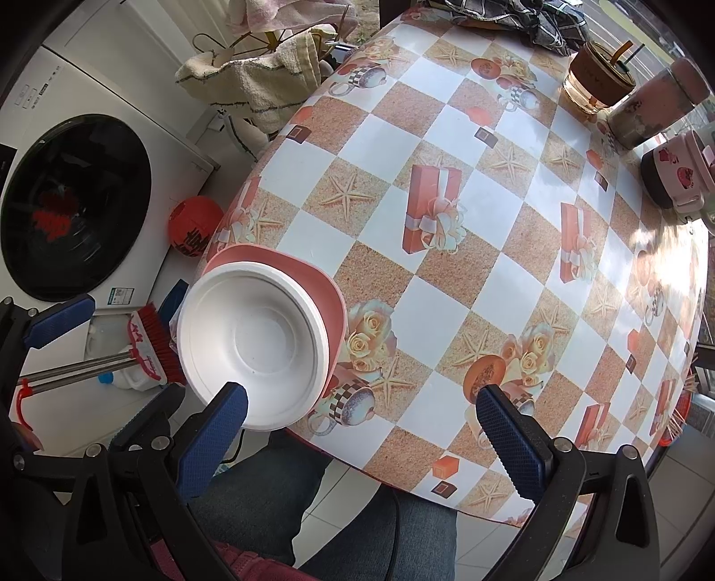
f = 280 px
- distance from camera to the brush near (150, 349): 64.4 centimetres
- point-to-point distance the pink plate near (313, 277)–the bowl near (255, 344): 8.5 centimetres
- the bowl near (255, 344) distance from lens: 23.5 centimetres
